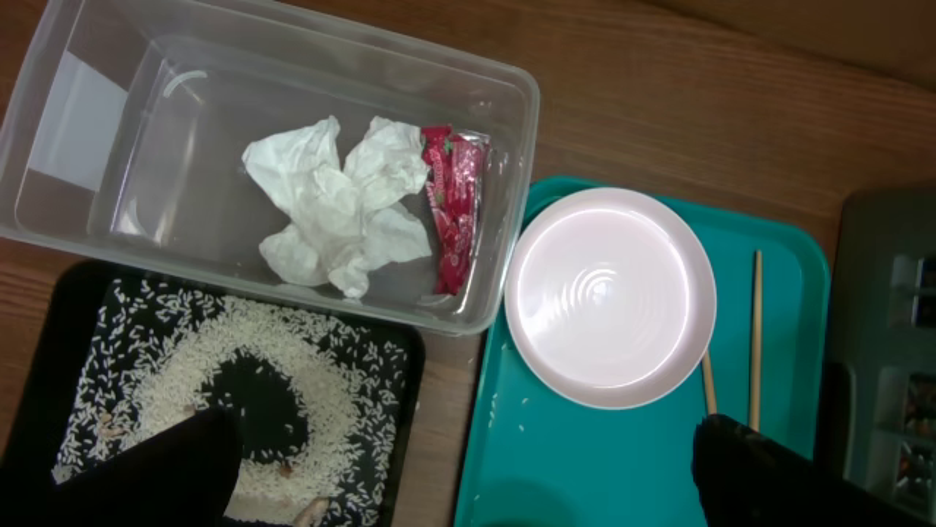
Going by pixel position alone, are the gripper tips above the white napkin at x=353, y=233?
no
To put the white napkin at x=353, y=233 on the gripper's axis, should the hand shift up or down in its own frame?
down
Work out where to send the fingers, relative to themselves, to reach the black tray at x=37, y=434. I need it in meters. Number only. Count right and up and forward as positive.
[-0.322, -0.195, +0.188]
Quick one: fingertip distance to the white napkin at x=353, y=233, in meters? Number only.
0.286
